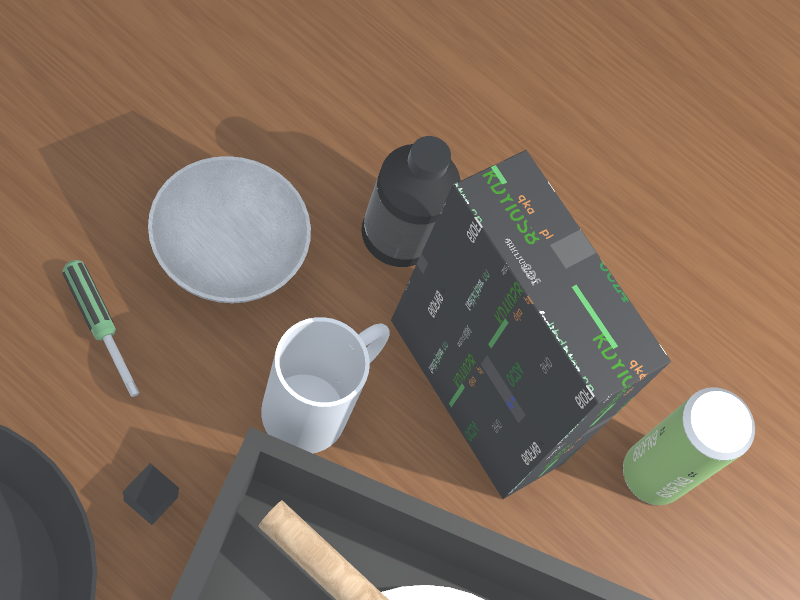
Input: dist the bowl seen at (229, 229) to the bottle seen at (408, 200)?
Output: 160 mm
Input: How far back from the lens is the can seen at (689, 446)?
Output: 906 mm
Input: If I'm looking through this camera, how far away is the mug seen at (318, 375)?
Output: 1002 mm
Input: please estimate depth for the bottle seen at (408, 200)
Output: 971 mm
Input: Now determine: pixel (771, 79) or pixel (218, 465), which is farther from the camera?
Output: Pixel (771, 79)
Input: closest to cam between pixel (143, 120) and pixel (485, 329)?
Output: Pixel (485, 329)
